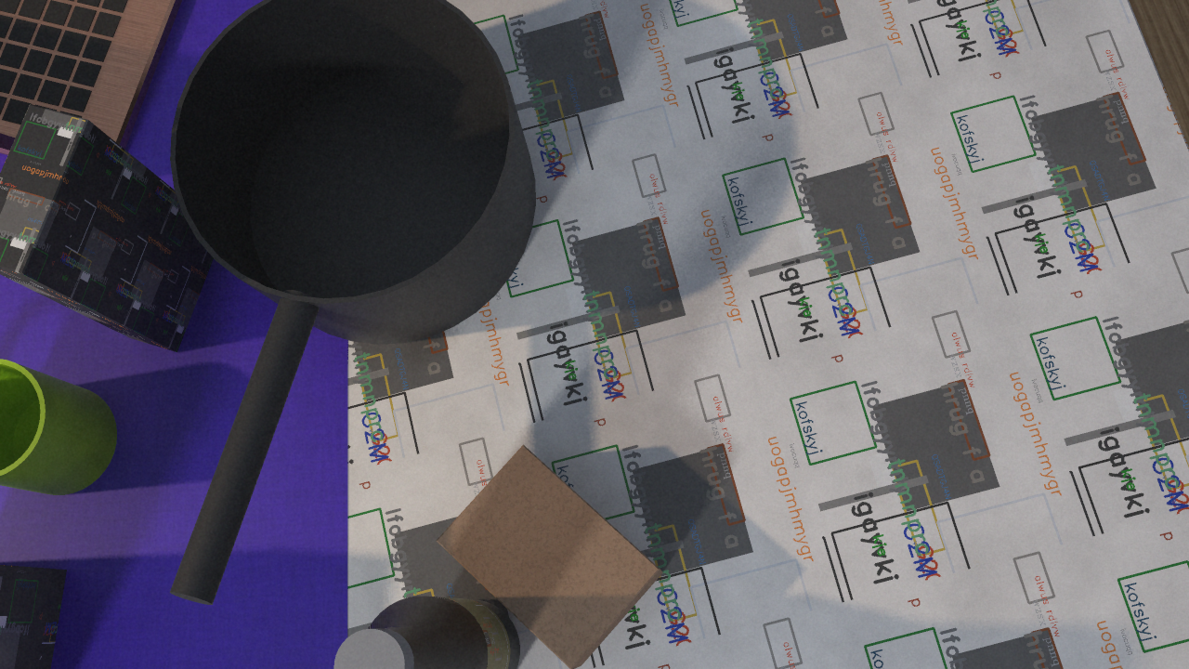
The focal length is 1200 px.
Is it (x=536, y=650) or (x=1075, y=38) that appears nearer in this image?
(x=536, y=650)

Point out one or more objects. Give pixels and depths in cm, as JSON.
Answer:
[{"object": "pot", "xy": [344, 197], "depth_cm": 79.1}]

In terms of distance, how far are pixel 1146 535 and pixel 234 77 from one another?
61.2 cm

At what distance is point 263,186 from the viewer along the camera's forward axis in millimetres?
798

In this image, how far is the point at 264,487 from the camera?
75.5cm

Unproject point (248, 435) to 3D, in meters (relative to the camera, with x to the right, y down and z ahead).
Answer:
(-0.182, 0.053, 0.630)

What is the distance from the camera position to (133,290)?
70.6cm

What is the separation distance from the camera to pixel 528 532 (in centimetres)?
67.5

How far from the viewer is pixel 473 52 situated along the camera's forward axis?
0.732 metres

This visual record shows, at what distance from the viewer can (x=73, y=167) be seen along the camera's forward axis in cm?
61.8

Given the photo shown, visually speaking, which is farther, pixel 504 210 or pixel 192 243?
pixel 192 243

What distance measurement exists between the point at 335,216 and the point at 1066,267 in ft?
1.535

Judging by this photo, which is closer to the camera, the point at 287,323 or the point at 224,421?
the point at 287,323

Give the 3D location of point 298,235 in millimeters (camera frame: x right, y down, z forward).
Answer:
(-195, -65, 788)

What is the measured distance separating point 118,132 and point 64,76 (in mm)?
59

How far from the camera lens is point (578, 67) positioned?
804 mm

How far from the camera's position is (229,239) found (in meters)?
0.738

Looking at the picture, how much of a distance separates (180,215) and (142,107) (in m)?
0.133
